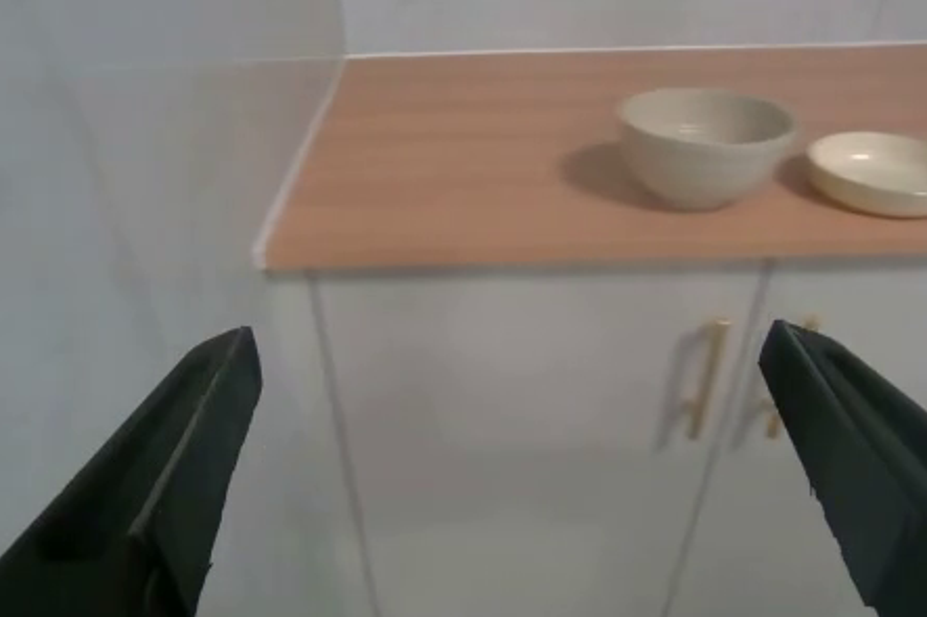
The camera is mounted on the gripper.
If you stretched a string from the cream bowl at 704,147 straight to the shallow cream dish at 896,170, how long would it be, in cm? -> about 25.0 cm
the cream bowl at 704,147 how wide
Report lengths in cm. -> about 12.9 cm
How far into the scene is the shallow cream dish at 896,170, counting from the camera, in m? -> about 0.625 m
